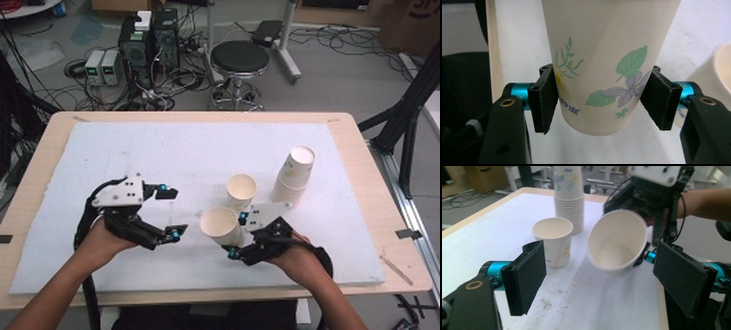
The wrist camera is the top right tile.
What is the depth value of the floral paper cup at column 606, row 64 in cm? -> Around 6cm.
Measure the straight-line distance from the floral paper cup at column 606, row 64 to pixel column 683, row 9. Report lengths in cm. -> Around 32cm.
What's the spatial distance between pixel column 666, row 123 and pixel column 654, row 124 in cm? -> Around 10cm.
